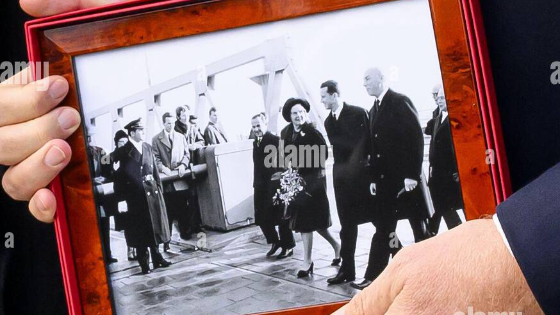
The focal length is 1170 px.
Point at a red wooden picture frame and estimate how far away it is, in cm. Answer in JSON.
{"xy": [243, 11], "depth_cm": 62.7}
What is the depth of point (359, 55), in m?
0.623
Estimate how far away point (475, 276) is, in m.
0.590
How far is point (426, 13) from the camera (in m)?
0.613
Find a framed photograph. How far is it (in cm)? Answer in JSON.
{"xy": [263, 152], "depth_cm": 63.9}
